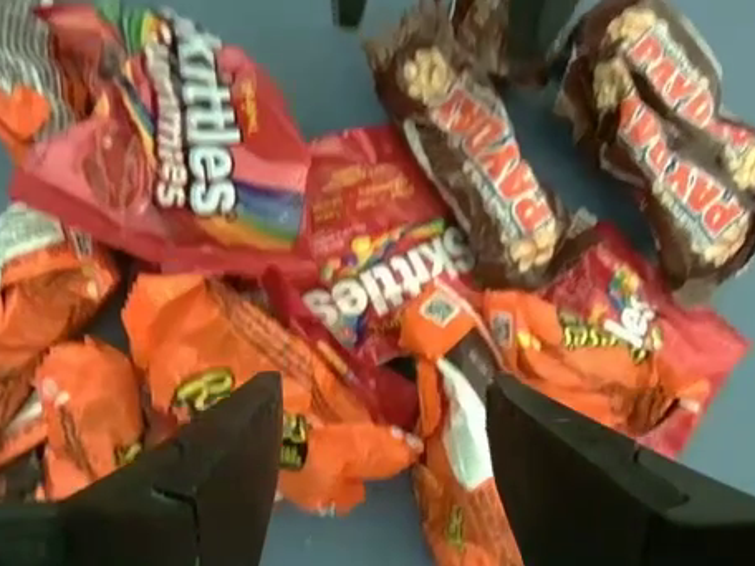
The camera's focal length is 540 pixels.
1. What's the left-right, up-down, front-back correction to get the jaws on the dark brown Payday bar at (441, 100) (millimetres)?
right 19 mm, up 56 mm, forward 75 mm
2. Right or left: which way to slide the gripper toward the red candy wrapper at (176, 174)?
left
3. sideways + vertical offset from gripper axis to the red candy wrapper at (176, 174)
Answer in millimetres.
left 50 mm, up 39 mm
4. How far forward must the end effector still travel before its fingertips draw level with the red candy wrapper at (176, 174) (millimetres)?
around 34 mm
